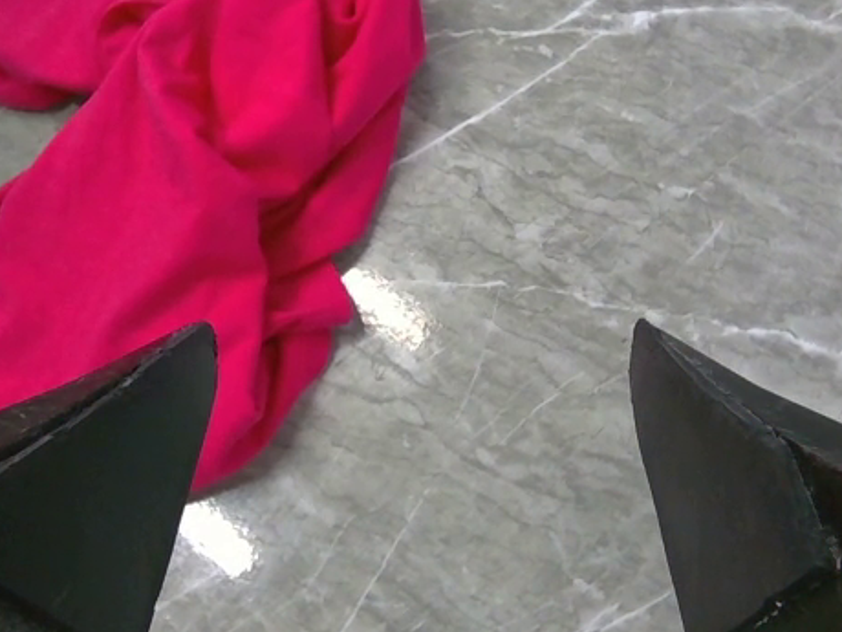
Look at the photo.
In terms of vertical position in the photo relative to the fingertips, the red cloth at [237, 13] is further up.
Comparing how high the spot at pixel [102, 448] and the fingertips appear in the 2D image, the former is lower.
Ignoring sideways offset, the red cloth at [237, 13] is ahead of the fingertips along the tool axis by 22 centimetres.
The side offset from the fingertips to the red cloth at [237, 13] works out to 9 centimetres left.
